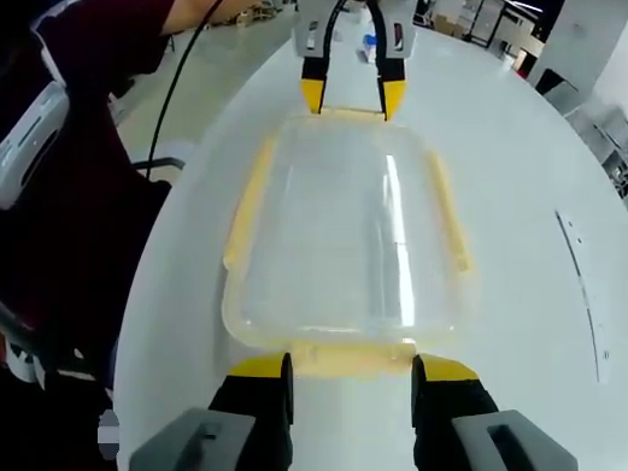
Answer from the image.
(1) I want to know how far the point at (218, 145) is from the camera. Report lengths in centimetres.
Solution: 31.3
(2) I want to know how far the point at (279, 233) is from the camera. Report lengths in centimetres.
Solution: 22.6
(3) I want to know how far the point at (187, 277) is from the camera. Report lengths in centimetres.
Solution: 21.2
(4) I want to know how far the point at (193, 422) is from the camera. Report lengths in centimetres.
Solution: 5.4
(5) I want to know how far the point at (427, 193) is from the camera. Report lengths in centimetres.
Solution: 25.7
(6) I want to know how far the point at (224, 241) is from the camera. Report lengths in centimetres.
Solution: 23.3
